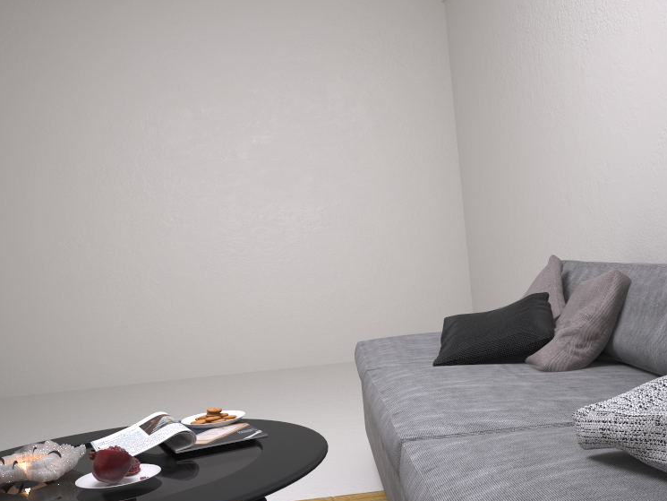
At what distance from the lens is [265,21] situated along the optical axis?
6567 millimetres

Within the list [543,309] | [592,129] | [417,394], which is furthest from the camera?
[592,129]

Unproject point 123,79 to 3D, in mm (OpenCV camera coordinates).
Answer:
(-1699, -1390, 6528)

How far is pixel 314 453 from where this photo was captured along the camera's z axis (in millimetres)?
1686

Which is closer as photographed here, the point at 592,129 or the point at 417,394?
the point at 417,394

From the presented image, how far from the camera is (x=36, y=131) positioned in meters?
6.50

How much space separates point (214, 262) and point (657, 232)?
421 cm

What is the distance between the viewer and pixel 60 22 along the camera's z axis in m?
6.52

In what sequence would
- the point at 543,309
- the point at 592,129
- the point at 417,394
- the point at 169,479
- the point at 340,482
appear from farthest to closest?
the point at 592,129 → the point at 340,482 → the point at 543,309 → the point at 417,394 → the point at 169,479

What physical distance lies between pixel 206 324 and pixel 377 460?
4.08 metres

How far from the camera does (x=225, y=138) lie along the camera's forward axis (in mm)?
6545

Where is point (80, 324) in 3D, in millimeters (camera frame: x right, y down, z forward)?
(-2030, 596, 6492)

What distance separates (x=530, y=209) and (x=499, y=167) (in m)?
0.72

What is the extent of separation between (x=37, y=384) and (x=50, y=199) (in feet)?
4.85

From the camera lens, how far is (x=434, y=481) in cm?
145

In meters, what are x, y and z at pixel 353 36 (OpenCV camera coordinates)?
(0.16, -1.78, 6.59)

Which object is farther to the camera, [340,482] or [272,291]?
[272,291]

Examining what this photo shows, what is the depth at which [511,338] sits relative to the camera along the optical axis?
2.56 meters

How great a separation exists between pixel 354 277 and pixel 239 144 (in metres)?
1.44

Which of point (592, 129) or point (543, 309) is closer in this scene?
point (543, 309)

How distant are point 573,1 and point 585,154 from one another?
2.33ft

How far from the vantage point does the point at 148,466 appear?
1.72 m

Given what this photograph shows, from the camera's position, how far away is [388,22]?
6599mm
